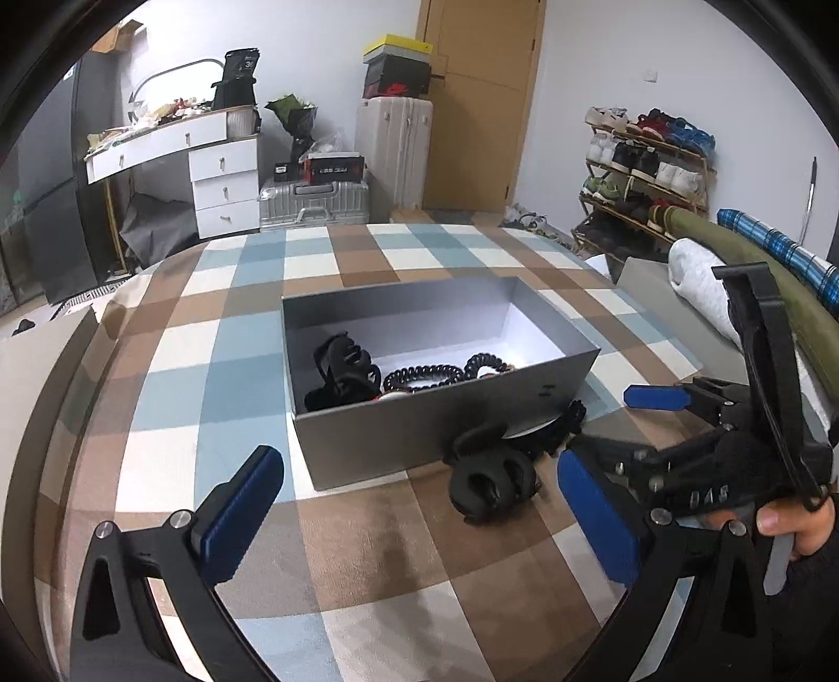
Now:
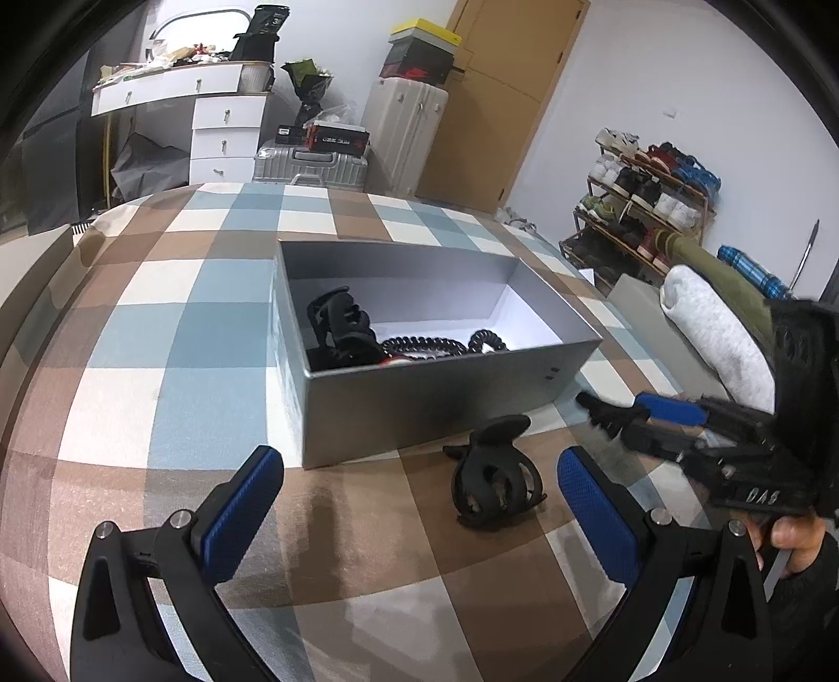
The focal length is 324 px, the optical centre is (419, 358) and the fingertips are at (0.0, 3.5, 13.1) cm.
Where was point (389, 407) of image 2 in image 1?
[388, 435]
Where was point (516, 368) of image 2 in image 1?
[511, 388]
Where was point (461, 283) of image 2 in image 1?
[463, 308]
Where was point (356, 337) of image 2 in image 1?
[351, 377]
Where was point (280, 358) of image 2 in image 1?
[292, 403]
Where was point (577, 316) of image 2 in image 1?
[575, 328]
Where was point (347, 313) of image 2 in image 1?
[348, 355]
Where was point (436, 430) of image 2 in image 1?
[441, 451]
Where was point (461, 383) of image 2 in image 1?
[457, 407]
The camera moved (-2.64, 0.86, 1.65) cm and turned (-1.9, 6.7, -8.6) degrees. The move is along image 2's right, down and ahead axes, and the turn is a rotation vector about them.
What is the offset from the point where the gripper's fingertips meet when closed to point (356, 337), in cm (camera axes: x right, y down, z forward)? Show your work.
Match in image 1: (351, 377)
Lens distortion: small
Without the rotation = (351, 377) rotated by (1.9, -6.7, 8.6) degrees = (309, 353)
Shift in x = 309 - 356 = -47 px
Pixels from centre = 309 - 419 = -110 px
Depth = (focal length · move right - pixels from centre · move ahead) / shift = (324 · (-2.64) - (-110) · 1.65) / (-47) = (-855.36 - (-181.5)) / (-47) = -673.86 / (-47) = 14.3 cm
Right of the camera = (x - centre x) · depth / focal length = (356 - 419) · 14.3 / 324 = -2.8 cm
Down from the camera = (y - centre y) · depth / focal length = (337 - 358) · 14.3 / 324 = -0.9 cm
Offset = (right, down, depth) - fingertips = (-2.8, -0.9, 14.3) - (0.0, 3.5, 13.1) = (-2.8, -4.4, 1.2) cm
Would closing now pinch that exact spot? no
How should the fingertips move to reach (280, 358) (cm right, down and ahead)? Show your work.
Match in image 1: (292, 403)
Lens distortion: small
Without the rotation = (292, 403) rotated by (1.9, -6.7, 8.6) degrees = (242, 371)
Shift in x = 242 - 280 = -38 px
Pixels from centre = 242 - 419 = -177 px
Depth = (focal length · move right - pixels from centre · move ahead) / shift = (324 · (-2.64) - (-177) · 1.65) / (-38) = (-855.36 - (-292.05)) / (-38) = -563.31 / (-38) = 14.8 cm
Right of the camera ≈ -6.8 cm
Down from the camera ≈ 0.0 cm
Offset = (right, down, depth) - fingertips = (-6.8, 0.0, 14.8) - (0.0, 3.5, 13.1) = (-6.8, -3.5, 1.7) cm
Would closing now pinch that exact spot? no
